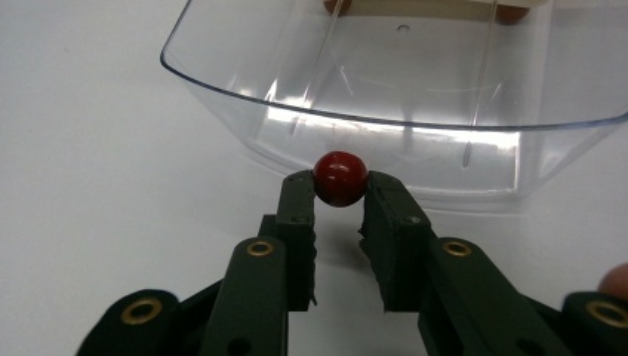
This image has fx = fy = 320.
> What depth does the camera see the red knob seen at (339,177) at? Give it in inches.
About 3.7 in.
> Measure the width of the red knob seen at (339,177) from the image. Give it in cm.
Close to 1.5 cm.
